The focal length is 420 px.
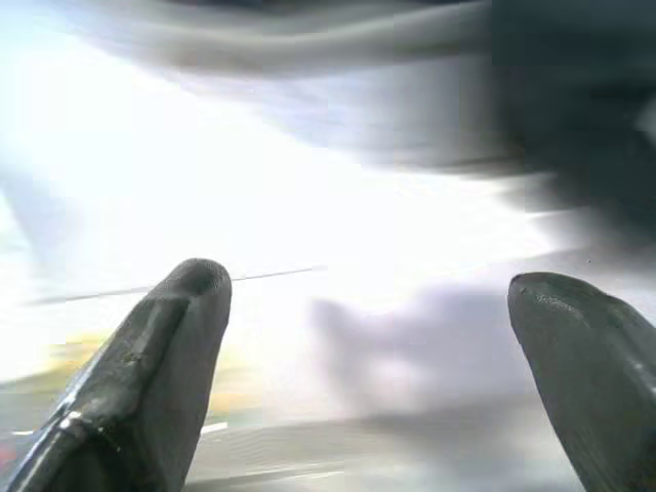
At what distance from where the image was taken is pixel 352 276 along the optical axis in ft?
0.701

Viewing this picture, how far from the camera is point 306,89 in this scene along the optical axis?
0.212 meters

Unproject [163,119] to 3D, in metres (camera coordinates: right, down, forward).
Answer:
(-0.082, -0.060, 0.202)

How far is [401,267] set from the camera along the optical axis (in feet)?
0.704

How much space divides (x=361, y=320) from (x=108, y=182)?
14.2 centimetres

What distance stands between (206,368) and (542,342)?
0.227 ft

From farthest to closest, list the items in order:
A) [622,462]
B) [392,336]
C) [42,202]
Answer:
1. [392,336]
2. [42,202]
3. [622,462]

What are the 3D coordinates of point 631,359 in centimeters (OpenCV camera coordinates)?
(4.5, 1.8, 6.2)

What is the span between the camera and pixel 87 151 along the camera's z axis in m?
0.188

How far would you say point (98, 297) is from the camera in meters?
0.203

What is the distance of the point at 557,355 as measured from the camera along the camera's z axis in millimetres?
80

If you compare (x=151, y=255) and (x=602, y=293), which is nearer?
(x=602, y=293)

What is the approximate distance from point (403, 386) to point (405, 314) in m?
0.055

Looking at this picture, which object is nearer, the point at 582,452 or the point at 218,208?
the point at 582,452

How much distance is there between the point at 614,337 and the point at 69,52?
0.745 ft

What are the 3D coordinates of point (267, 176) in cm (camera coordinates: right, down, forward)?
(-3.3, -3.3, 21.2)

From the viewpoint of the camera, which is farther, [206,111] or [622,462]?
[206,111]

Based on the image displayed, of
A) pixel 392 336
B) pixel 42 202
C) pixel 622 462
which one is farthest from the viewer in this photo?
pixel 392 336

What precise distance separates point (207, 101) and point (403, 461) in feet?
0.908

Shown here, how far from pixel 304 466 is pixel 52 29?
0.295m

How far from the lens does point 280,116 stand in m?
0.213

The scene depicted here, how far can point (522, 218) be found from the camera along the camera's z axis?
0.214 metres

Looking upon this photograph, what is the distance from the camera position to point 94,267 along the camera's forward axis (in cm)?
19.7
